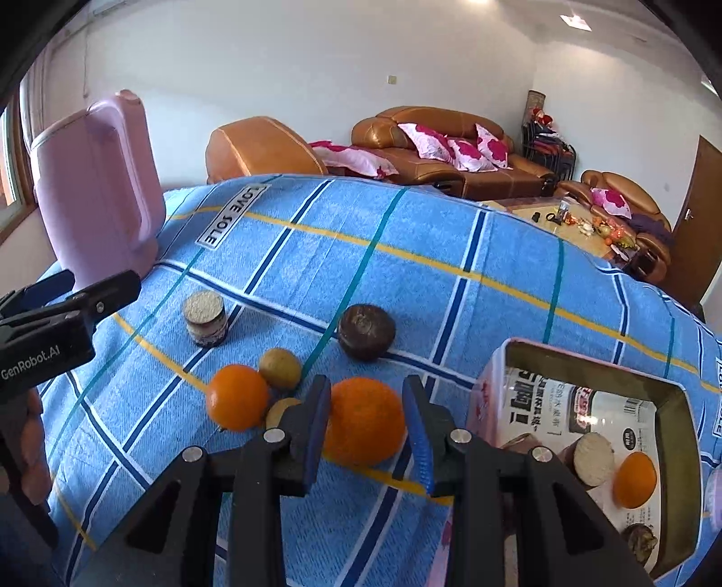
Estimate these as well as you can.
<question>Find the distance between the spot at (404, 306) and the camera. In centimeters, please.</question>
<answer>I'd say 20.1 cm.</answer>
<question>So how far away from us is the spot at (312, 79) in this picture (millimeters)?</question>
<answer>It's about 1557 mm away.</answer>
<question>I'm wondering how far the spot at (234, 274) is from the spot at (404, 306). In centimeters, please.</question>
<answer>They're about 14.6 cm apart.</answer>
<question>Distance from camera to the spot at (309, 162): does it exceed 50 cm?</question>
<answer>yep</answer>
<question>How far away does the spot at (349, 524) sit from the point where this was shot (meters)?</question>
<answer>The depth is 0.105 m.</answer>
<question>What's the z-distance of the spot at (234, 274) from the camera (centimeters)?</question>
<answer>22.0 cm or so.</answer>
